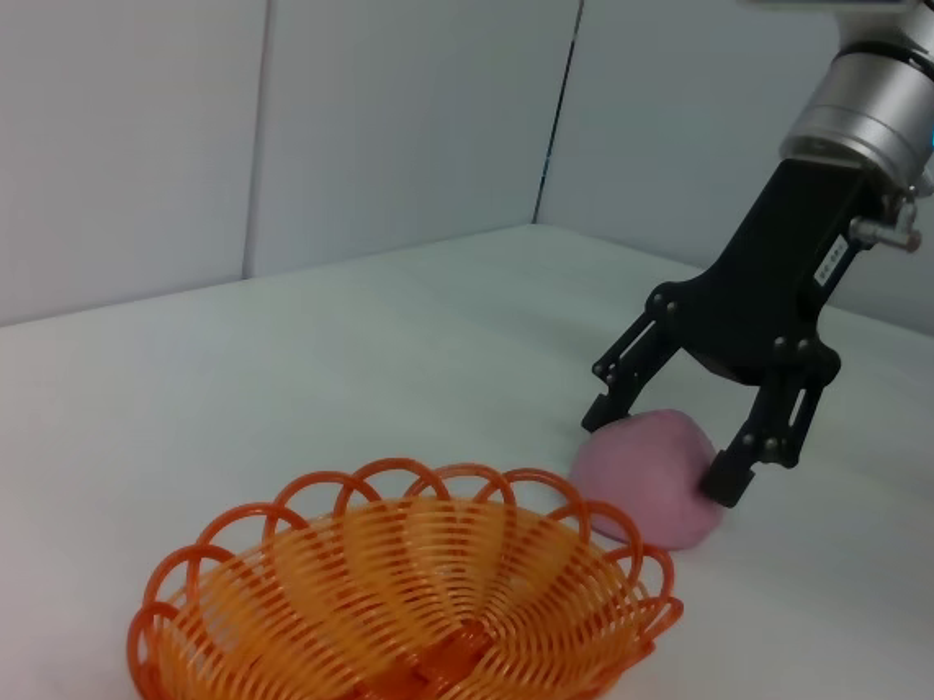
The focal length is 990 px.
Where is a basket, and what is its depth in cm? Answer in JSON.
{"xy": [409, 637], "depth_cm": 31.4}
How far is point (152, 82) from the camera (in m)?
0.514
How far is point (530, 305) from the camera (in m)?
0.683
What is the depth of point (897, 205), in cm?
39.9
